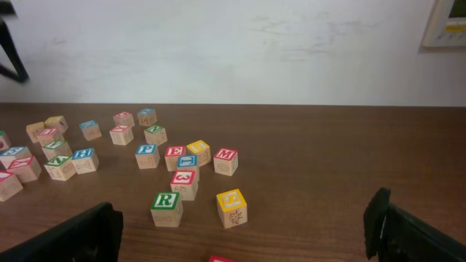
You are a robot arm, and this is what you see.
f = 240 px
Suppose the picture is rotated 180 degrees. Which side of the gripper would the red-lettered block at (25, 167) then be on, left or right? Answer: right
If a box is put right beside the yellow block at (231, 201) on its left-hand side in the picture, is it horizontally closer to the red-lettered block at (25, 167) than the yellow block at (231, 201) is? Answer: yes
